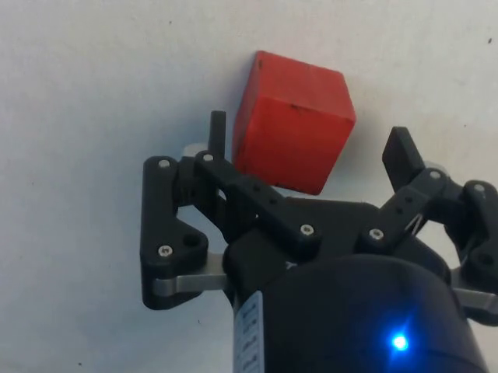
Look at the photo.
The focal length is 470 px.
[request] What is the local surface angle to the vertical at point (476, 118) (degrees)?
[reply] About 90°.
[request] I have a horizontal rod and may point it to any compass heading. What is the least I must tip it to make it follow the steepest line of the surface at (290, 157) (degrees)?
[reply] About 2°.
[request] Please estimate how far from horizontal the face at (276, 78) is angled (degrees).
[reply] About 88°.
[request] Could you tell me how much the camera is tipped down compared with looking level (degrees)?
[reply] About 52°.
